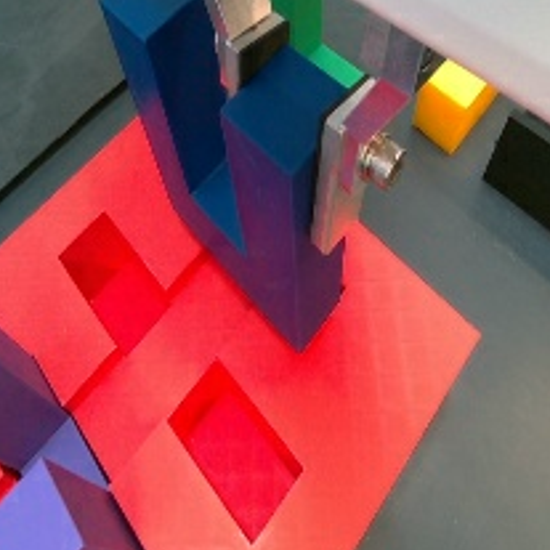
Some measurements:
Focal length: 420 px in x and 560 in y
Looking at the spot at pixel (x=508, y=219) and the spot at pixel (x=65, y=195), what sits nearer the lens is the spot at pixel (x=65, y=195).
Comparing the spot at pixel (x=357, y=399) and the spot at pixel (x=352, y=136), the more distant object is the spot at pixel (x=357, y=399).
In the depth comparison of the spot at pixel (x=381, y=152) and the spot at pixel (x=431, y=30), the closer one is the spot at pixel (x=431, y=30).
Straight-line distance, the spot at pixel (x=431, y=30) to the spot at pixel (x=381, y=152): 4.9 cm.
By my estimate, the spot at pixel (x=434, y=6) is 6.5 cm from the camera.
